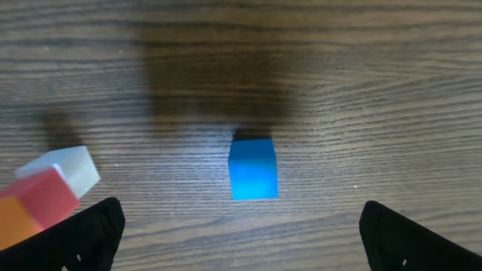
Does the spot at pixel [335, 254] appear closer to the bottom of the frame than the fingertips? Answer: Yes.
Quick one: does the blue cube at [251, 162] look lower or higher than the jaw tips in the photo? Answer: Higher.
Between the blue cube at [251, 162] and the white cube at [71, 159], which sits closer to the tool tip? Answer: The blue cube.
